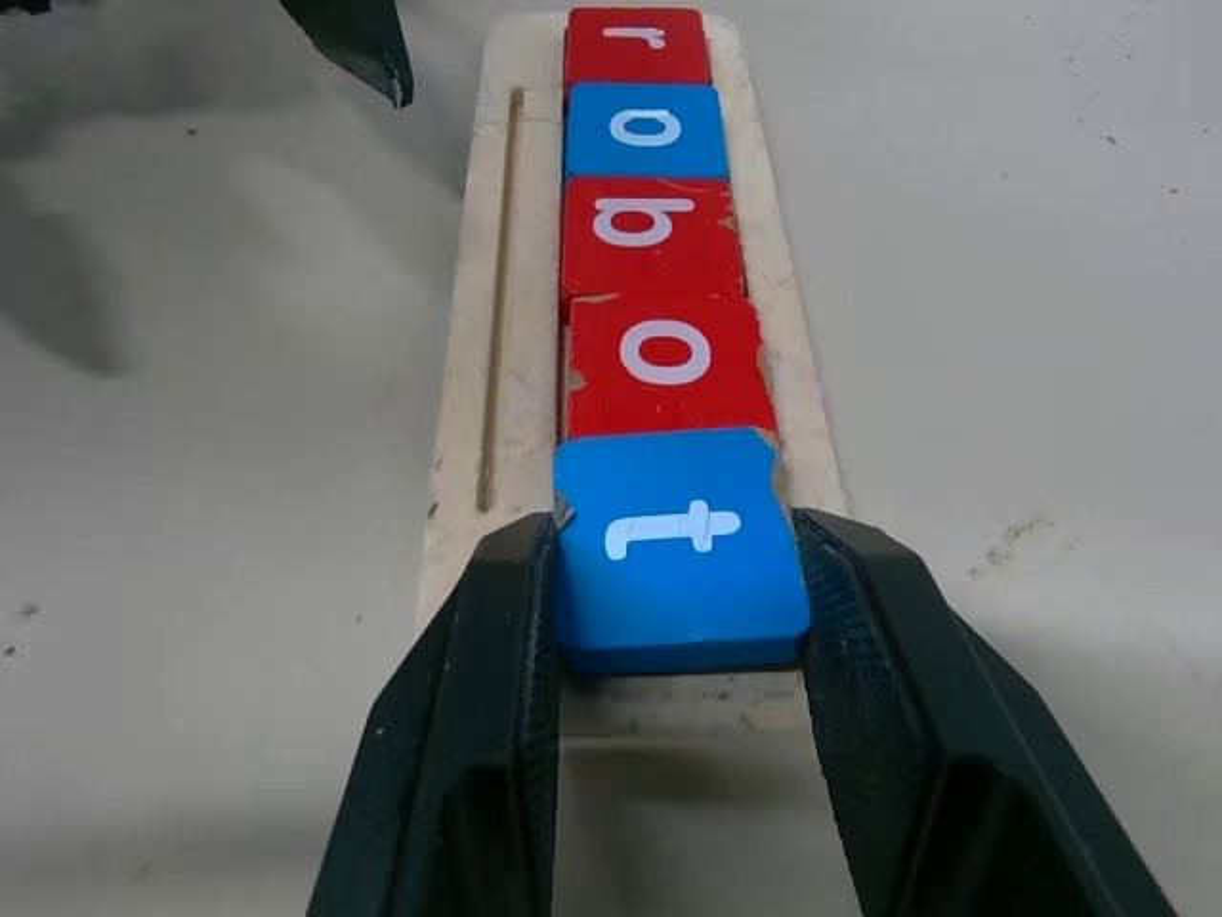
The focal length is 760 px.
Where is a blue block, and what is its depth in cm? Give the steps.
Position in the image: (680, 572)
Edge pixels: (671, 434), (688, 670)
Apparent span = √((688 − 671)² + (670 − 434)²) = 237 px
Physical span ≈ 3.0 cm
Distance from the camera = focal length × physical span / apparent span = 760 × 3.0 / 237 = 9.6 cm
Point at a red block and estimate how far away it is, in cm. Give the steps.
Position in the image: (659, 363)
Edge pixels: (567, 367), (760, 360)
Apparent span = √((760 − 567)² + (367 − 360)²) = 193 px
Physical span ≈ 2.9 cm
Distance from the camera = focal length × physical span / apparent span = 760 × 2.9 / 193 = 11.4 cm
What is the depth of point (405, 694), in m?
0.065
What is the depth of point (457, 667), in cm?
6.5
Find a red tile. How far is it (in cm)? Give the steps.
Position in the image: (659, 237)
Edge pixels: (563, 249), (733, 225)
Apparent span = √((733 − 563)² + (249 − 225)²) = 172 px
Physical span ≈ 3.0 cm
Distance from the camera = focal length × physical span / apparent span = 760 × 3.0 / 172 = 13.3 cm
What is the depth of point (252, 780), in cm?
9.1
